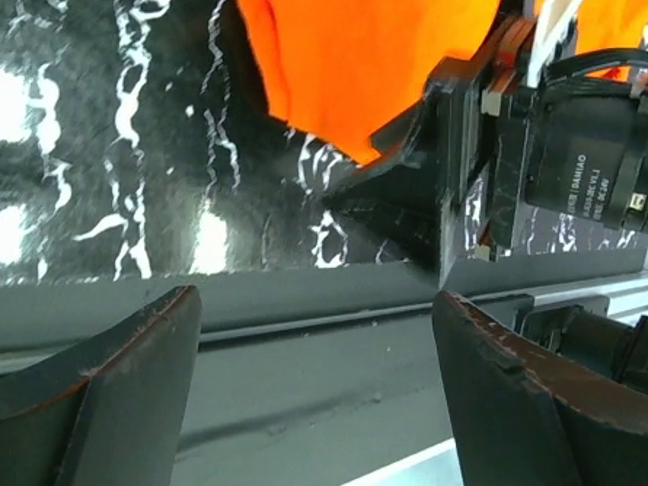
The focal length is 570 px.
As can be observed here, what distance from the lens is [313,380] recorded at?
1.200 feet

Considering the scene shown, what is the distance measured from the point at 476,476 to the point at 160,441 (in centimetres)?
6.4

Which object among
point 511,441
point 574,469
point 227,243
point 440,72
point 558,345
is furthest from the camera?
point 558,345

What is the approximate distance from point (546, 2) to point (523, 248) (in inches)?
13.68

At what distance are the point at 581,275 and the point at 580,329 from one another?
0.280 ft

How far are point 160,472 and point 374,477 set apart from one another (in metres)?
0.352

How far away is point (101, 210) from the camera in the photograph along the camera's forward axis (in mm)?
251

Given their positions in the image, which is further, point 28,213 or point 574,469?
point 28,213

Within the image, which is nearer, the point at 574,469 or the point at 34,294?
the point at 574,469

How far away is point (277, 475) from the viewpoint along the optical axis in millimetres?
362

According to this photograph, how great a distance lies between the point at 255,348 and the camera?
329mm

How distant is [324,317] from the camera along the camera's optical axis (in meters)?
0.362

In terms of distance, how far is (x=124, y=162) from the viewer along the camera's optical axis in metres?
0.253

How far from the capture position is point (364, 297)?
0.384 metres

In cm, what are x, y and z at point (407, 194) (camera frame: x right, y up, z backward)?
(3.8, 2.3, -26.1)

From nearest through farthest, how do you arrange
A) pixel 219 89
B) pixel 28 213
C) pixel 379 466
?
pixel 28 213
pixel 219 89
pixel 379 466

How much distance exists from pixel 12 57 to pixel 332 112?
0.165 metres

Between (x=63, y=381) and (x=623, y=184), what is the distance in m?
0.195

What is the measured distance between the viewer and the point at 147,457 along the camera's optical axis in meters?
0.108

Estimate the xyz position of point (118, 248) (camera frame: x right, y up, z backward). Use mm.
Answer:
(-95, -2, -261)

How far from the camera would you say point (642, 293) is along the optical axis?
2.482ft

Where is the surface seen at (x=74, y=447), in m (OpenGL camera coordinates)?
(-0.034, -0.028, -0.078)

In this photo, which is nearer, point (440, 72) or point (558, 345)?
point (440, 72)
